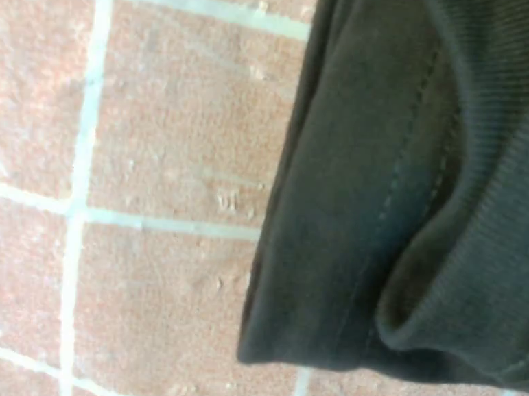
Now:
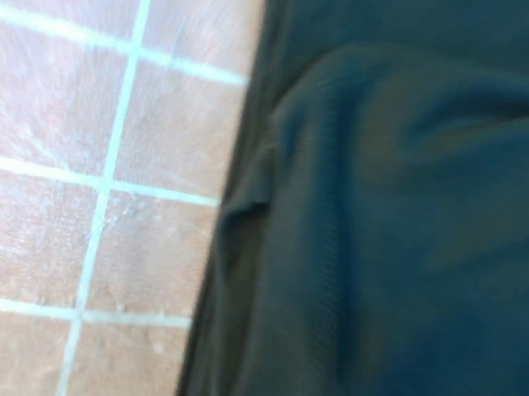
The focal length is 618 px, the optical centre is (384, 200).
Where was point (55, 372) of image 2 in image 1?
[83, 98]
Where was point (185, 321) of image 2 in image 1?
[303, 40]
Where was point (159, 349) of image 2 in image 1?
[257, 84]
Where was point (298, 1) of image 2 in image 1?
out of view
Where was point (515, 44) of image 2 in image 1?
out of view
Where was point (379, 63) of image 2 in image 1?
out of view
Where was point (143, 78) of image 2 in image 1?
out of view
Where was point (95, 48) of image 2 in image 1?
out of view
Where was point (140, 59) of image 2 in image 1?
out of view
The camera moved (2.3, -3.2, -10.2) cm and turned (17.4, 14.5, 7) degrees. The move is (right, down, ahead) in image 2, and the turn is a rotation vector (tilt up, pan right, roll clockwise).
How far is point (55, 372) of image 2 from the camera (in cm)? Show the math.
Match in image 1: (83, 98)
Lens distortion: small
Corrected for the turn = (83, 98) rotated by (-17.4, -14.5, -7) degrees = (-147, 342)
Parallax in x = -147 - 55 = -202 px
Pixels from centre = -147 - 384 = -531 px
Depth = (focal length * move right - pixels from centre * move ahead) / parallax = (618 * 2.3 - (-531) * (-10.2)) / (-202) = (1421.4 - 5416.2) / (-202) = -3994.8 / (-202) = 19.8 cm
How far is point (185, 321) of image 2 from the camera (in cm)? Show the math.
Match in image 1: (303, 40)
Lens distortion: small
Corrected for the turn = (303, 40) rotated by (-17.4, -14.5, -7) degrees = (130, 249)
Parallax in y = 249 - 321 = -72 px
Pixels from centre = 249 - 200 = 49 px
Depth = (focal length * move down - pixels from centre * move ahead) / parallax = (618 * (-3.2) - 49 * (-10.2)) / (-72) = (-1977.6 - (-499.8)) / (-72) = -1477.8 / (-72) = 20.5 cm
